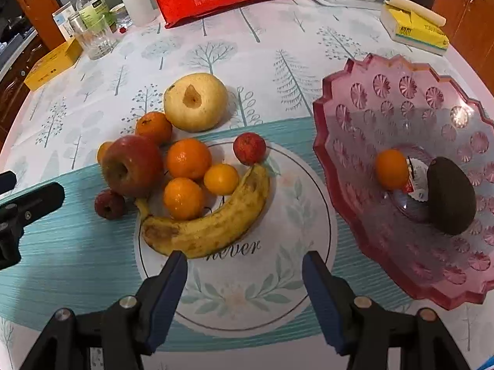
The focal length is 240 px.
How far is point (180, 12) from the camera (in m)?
0.367
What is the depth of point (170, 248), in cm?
19.7
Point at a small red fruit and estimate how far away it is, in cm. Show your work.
Position in the image: (248, 145)
Endpoints: (245, 133), (255, 163)
Span in pixels = √((255 - 245)² + (163 - 133)²) = 32 px
True span ≈ 3.2 cm
Distance from the camera = focal length × true span / span in pixels = 240 × 3.2 / 32 = 24.0 cm
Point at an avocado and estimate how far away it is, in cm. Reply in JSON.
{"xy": [443, 175], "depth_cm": 17.2}
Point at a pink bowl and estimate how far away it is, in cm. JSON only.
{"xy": [380, 103], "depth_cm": 23.0}
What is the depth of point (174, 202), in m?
0.206
